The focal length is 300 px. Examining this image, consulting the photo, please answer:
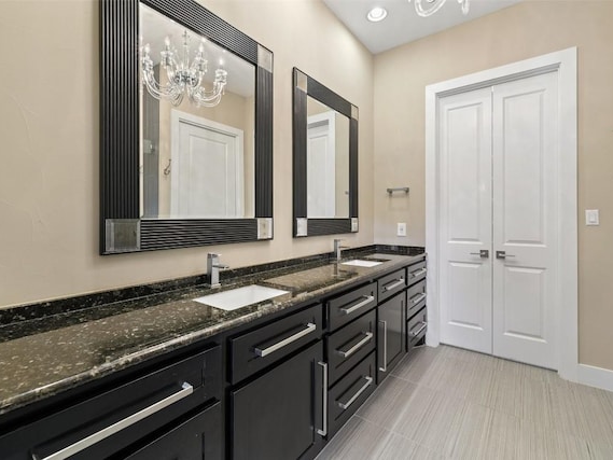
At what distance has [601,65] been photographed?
7.12ft

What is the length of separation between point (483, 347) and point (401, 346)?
100cm

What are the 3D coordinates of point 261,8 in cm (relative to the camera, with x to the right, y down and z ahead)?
(-28, -139, 189)

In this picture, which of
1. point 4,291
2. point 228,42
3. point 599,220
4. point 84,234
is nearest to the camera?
point 4,291

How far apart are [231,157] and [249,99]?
0.39 metres

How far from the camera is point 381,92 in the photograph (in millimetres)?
3222

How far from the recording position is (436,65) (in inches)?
114

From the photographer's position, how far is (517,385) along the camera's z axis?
2.24 m

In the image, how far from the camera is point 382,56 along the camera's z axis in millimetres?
3211

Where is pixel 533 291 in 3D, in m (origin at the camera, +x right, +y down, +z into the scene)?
(1.91, 0.52, 2.52)

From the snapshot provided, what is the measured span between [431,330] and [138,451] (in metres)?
2.75

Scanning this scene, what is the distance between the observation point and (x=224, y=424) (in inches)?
39.5

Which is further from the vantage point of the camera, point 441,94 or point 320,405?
point 441,94

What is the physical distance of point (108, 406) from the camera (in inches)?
28.1

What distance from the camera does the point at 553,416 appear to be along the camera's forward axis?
188 centimetres

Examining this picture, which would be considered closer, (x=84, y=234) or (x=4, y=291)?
(x=4, y=291)

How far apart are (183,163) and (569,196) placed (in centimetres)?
272

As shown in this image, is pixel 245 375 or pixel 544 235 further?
pixel 544 235

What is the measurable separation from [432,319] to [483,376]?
2.12 feet

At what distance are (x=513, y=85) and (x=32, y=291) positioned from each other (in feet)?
11.4

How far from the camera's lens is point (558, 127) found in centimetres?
236

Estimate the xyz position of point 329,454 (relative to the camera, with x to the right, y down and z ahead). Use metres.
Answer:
(0.12, 1.18, 1.58)

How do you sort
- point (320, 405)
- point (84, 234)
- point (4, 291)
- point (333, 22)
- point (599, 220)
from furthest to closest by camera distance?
point (333, 22)
point (599, 220)
point (320, 405)
point (84, 234)
point (4, 291)
